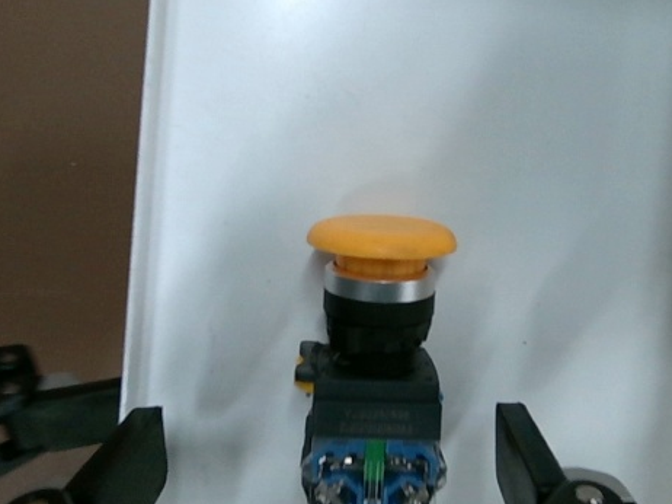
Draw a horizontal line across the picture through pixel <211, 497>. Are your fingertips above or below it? In the picture, the fingertips are above pixel <211, 497>.
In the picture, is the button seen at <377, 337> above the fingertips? Yes.
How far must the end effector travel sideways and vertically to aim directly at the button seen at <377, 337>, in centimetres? The horizontal and vertical correction to target the button seen at <377, 337> is 1.4 cm to the right and 2.6 cm up.
